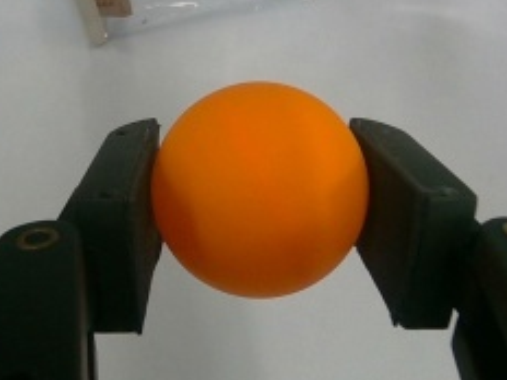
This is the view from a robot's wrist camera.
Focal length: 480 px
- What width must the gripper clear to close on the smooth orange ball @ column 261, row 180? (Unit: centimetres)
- approximately 4.2 centimeters
